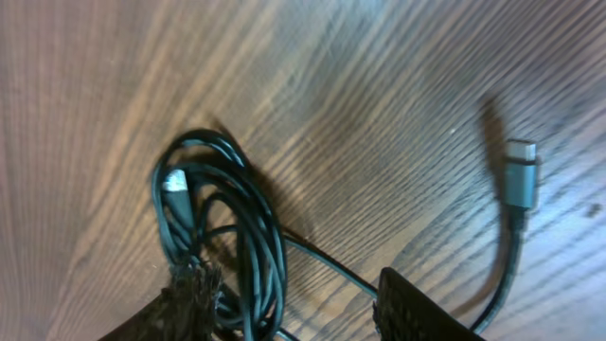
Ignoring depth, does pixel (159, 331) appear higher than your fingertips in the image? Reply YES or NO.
NO
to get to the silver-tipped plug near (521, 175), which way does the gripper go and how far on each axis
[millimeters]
right: 81 millimeters / up: 23 millimeters / forward: 29 millimeters
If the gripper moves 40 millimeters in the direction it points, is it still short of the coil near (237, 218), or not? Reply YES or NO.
YES
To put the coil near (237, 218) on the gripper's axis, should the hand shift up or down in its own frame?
down
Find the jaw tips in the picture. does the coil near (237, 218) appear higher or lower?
higher
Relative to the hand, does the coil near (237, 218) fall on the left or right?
left
